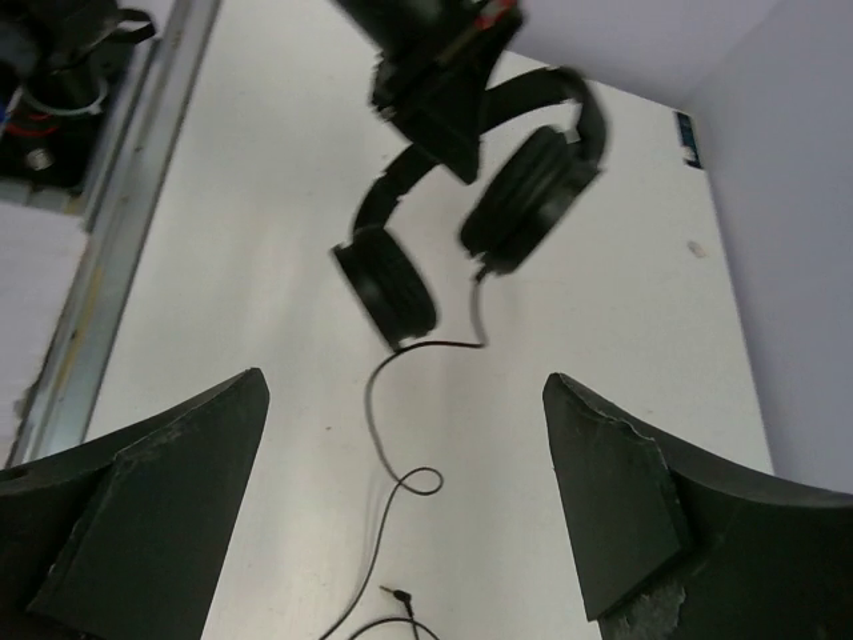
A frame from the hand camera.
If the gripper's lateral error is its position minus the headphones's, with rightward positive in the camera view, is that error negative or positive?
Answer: Negative.
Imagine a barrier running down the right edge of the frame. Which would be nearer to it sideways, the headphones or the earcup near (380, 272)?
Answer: The headphones.
